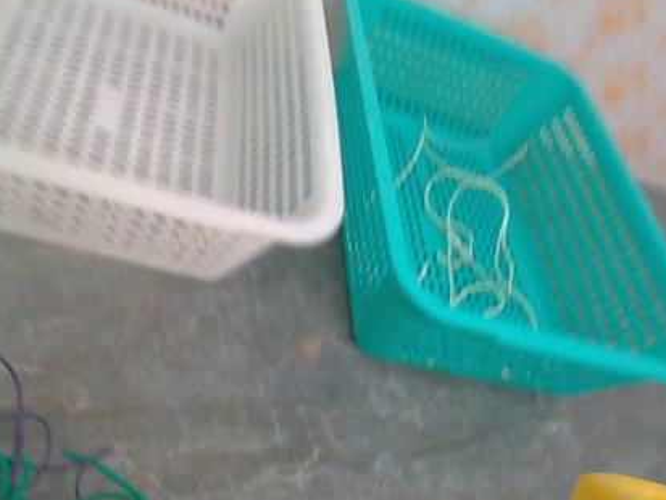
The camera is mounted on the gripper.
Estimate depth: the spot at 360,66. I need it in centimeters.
The spot at 360,66 sits about 46.2 cm away.
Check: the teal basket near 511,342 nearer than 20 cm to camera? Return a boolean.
false
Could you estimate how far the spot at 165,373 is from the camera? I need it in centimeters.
Approximately 35.8 cm.
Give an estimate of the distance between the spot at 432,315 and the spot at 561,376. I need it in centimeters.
Close to 16.2 cm.
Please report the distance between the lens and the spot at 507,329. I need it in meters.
0.360 m, roughly.
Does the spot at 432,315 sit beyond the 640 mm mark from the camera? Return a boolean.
false
